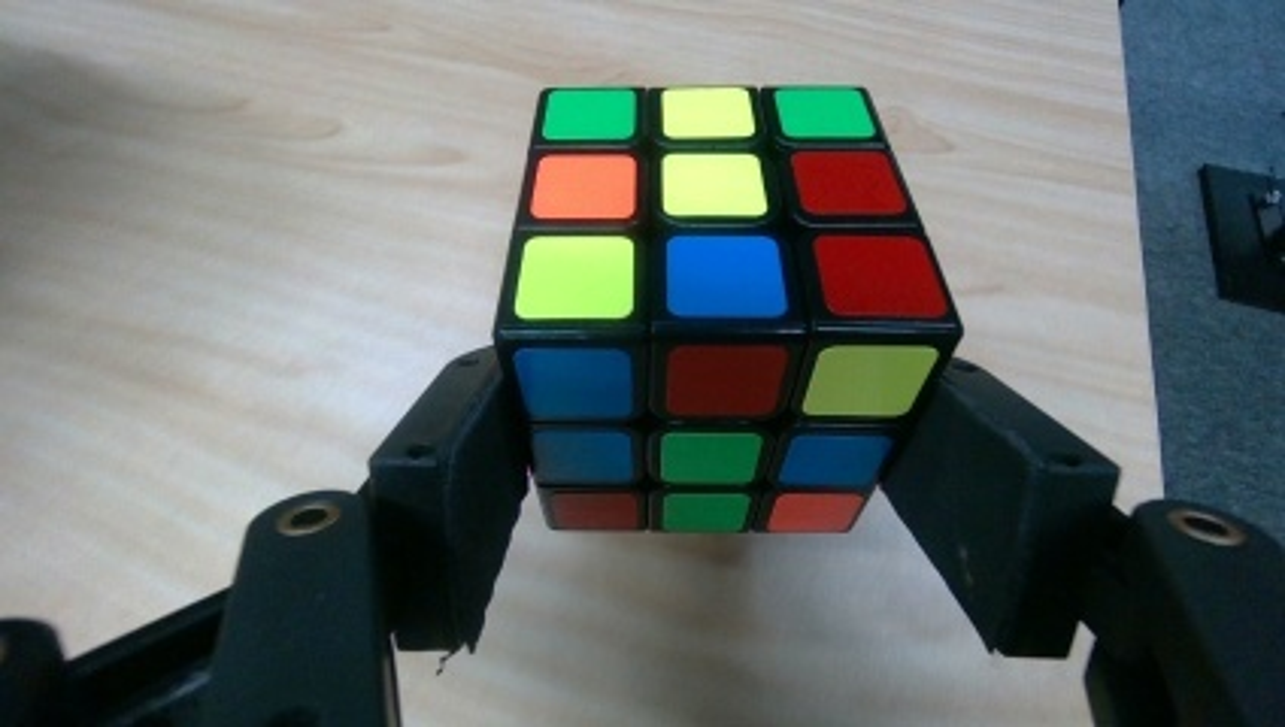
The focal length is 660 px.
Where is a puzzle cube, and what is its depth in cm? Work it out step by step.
Position in the image: (725, 286)
Opposite edges: (498, 308), (956, 308)
Apparent size = 956 - 498 = 458 px
Actual size: about 5.0 cm
Depth = focal length * actual size / apparent size = 660 * 5.0 / 458 = 7.2 cm
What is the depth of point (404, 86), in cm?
25.3
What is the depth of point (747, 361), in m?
0.073
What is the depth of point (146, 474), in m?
0.167
